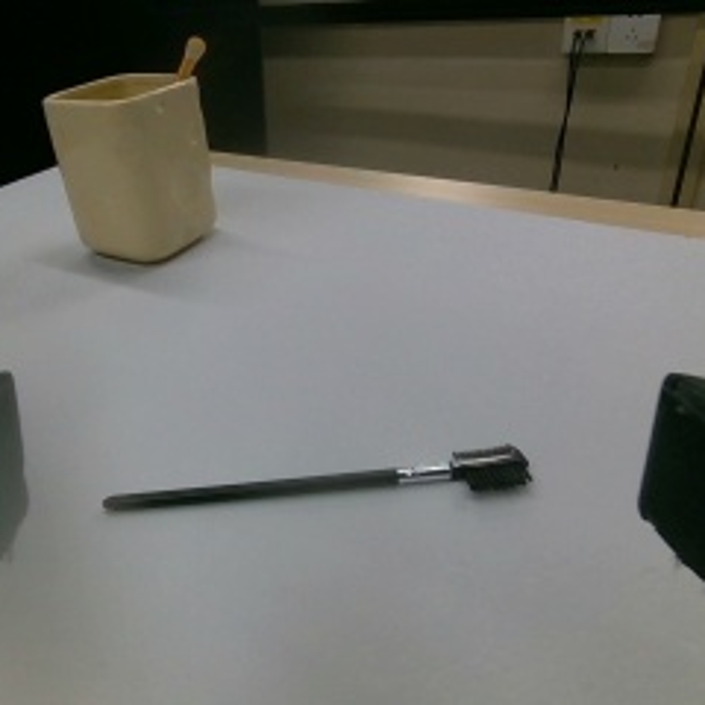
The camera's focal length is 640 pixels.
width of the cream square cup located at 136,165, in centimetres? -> 9.7 cm
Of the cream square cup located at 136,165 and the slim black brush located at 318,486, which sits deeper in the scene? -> The cream square cup is the more distant one.
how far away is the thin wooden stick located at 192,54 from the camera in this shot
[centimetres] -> Maybe 41.8 cm.
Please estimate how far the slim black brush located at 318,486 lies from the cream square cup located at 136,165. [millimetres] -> roughly 250 mm
